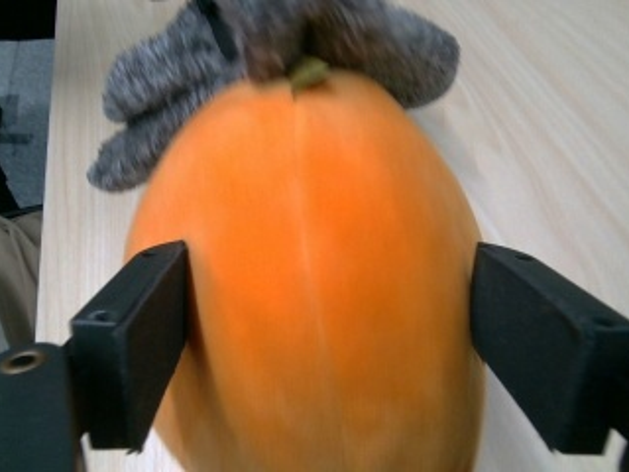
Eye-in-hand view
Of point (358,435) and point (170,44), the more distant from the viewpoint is point (170,44).
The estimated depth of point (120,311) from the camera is 7 cm.
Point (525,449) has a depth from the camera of 17 cm.
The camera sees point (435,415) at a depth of 9 cm.
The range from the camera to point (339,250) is 8 cm.
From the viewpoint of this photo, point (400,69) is 14 cm away.
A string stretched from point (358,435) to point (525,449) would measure 12 cm.
